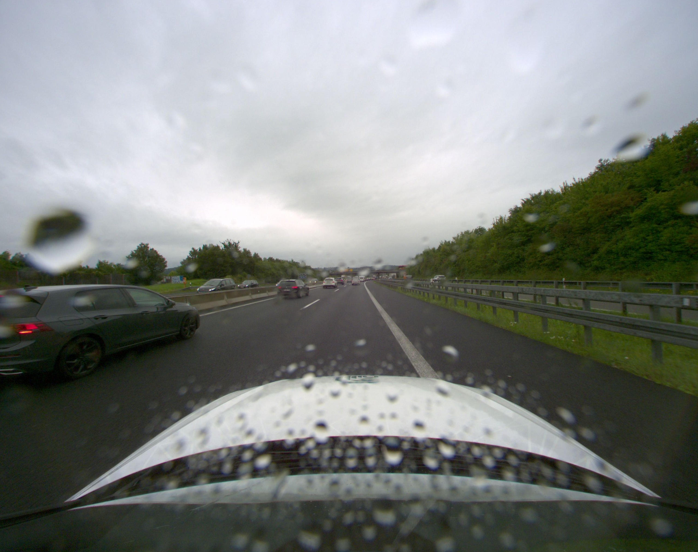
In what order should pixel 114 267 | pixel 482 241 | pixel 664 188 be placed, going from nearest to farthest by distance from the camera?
pixel 664 188 → pixel 482 241 → pixel 114 267

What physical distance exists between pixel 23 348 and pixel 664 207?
30612 mm

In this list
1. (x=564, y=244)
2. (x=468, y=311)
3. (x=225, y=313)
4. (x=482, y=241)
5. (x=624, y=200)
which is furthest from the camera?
(x=482, y=241)

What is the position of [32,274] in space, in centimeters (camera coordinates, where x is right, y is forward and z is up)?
(-6017, 5124, 29)

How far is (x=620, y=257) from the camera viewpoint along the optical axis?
21.2 m

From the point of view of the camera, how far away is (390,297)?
65.4 ft

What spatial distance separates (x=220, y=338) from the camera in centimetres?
692

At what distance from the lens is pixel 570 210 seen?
29.1 m

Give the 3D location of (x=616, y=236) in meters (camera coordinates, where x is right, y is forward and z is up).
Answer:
(22.47, 21.74, 3.27)

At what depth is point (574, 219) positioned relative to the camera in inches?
1010

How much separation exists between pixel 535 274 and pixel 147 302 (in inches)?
1441

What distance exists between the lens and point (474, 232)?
7035 cm

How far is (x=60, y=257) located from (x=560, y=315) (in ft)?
296

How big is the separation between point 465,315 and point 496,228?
141 ft

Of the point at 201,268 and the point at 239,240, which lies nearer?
the point at 201,268

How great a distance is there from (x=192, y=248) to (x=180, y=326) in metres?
72.8

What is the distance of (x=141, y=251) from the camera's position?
46526mm

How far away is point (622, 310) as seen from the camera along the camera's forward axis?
7.88 m

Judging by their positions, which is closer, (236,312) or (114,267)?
(236,312)

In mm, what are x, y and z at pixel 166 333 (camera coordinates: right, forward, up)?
(-4169, 6116, -1302)

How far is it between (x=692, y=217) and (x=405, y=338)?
2580cm

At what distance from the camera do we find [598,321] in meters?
5.12

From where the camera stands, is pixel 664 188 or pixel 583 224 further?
pixel 583 224
